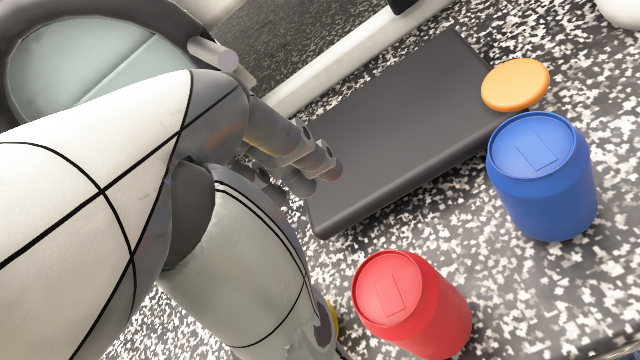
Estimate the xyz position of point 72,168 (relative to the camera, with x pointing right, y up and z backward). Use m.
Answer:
(-0.039, 0.002, -0.064)

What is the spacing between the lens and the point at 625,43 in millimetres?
357

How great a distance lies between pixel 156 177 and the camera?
76mm

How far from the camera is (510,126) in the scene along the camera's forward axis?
270 millimetres

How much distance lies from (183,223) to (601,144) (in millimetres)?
354

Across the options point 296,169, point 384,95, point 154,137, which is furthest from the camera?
point 384,95

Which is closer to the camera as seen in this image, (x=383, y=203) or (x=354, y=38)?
(x=383, y=203)

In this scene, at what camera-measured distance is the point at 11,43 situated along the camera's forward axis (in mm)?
387

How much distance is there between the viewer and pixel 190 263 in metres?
0.08

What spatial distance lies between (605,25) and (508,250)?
23.3cm

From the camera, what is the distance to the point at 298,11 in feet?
2.35

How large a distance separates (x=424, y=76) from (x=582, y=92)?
138mm

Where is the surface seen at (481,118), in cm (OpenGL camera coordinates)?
(13.7, 5.2, -34.7)

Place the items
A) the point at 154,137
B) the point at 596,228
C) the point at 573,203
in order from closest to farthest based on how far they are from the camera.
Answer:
the point at 154,137 < the point at 573,203 < the point at 596,228

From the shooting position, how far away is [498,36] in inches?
17.32

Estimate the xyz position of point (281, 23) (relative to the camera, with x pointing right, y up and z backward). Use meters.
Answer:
(-0.069, 0.280, -0.731)

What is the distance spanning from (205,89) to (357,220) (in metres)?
0.29

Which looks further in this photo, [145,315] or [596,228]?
[145,315]

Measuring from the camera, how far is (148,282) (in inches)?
2.82

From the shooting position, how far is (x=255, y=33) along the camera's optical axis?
2.522 feet

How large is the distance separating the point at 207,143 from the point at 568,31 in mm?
421

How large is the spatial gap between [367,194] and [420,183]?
0.05 meters

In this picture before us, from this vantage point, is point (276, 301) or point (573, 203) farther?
point (573, 203)
